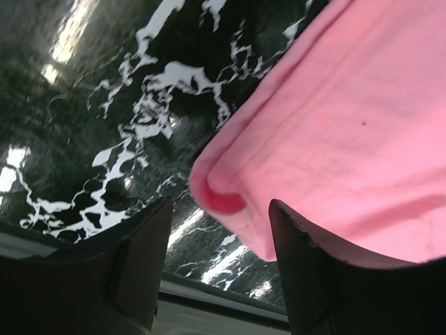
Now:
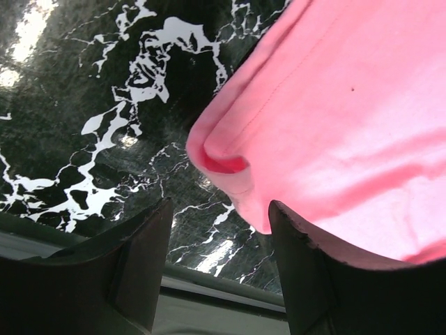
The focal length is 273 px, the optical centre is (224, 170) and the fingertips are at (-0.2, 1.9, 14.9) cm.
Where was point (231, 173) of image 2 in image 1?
[234, 205]
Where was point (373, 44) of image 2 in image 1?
[386, 80]
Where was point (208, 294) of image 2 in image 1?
[218, 304]
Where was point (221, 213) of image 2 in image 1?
[228, 235]
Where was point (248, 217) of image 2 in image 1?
[253, 246]
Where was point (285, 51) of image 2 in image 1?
[288, 90]
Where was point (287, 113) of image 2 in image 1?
[292, 147]
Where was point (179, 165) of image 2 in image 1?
[185, 193]
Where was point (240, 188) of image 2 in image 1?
[243, 222]
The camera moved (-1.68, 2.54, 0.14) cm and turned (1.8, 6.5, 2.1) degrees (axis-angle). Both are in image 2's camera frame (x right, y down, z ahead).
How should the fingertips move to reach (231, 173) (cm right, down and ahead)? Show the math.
In image 1: (234, 205)
Lens distortion: small
With the camera's turn undone = (234, 205) rotated by (-1.8, -6.5, -2.1) degrees = (204, 214)
Disparity in y = 214 - 173 = 41 px
Pixels from centre = 214 - 170 = 44 px
Depth = (focal length · move down - pixels from centre · move ahead) / disparity = (273 · 2.54 - 44 · 0.14) / 41 = (693.42 - 6.16) / 41 = 687.26 / 41 = 16.8 cm
Right of the camera = (x - centre x) · depth / focal length = (231 - 224) · 16.8 / 273 = 0.4 cm
Down from the camera = (y - centre y) · depth / focal length = (173 - 170) · 16.8 / 273 = 0.2 cm
From the fingertips = (right, down, depth) - fingertips = (0.4, 0.2, 16.8) - (-0.2, 1.9, 14.9) = (0.6, -1.7, 1.9) cm
Would the fingertips close on that exact spot? no
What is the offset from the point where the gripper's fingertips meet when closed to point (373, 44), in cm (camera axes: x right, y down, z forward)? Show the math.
In image 1: (386, 80)
Lens distortion: small
With the camera's turn undone = (386, 80) rotated by (-1.8, -6.5, -2.1) degrees = (342, 89)
Disparity in y = 89 - 44 = 45 px
Pixels from centre = 89 - 170 = -81 px
Depth = (focal length · move down - pixels from centre · move ahead) / disparity = (273 · 2.54 - (-81) · 0.14) / 45 = (693.42 - (-11.34)) / 45 = 704.76 / 45 = 15.7 cm
Right of the camera ≈ 8.8 cm
Down from the camera ≈ -7.3 cm
From the fingertips = (right, down, depth) - fingertips = (8.8, -7.3, 15.7) - (-0.2, 1.9, 14.9) = (9.0, -9.2, 0.8) cm
Would the fingertips close on that exact spot? no
